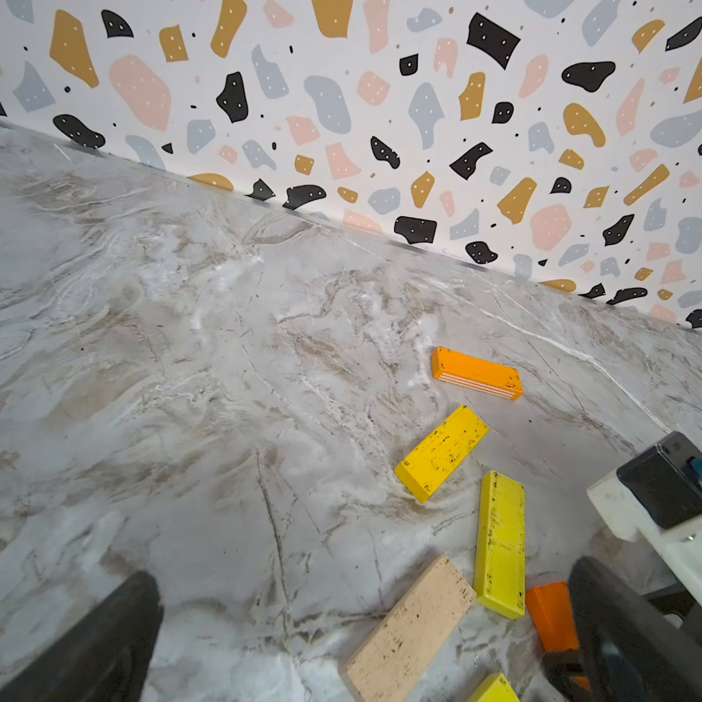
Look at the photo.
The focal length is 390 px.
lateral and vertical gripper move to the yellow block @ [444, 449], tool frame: Right: 7.2 cm and down: 10.1 cm.
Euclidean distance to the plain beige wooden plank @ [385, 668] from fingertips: 14.8 cm.
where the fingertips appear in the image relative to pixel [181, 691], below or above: Above.
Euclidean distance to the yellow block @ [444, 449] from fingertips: 21.7 cm.
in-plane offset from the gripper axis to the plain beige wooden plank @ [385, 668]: Right: 1.9 cm and down: 13.6 cm.
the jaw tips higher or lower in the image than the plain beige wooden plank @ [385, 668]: Higher.
